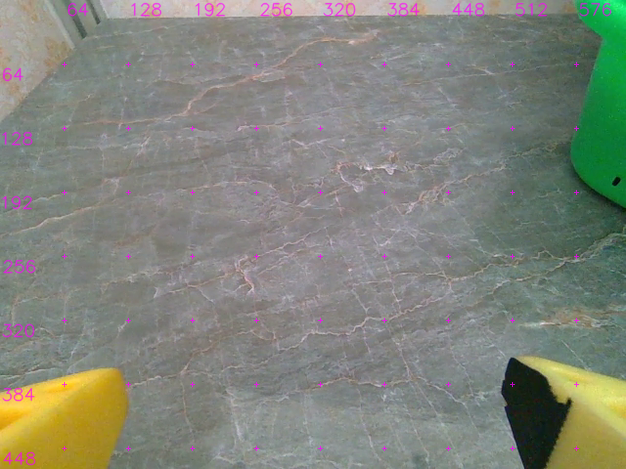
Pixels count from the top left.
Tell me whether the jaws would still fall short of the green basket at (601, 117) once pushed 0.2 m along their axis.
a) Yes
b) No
b
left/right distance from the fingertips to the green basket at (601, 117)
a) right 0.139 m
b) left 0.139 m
a
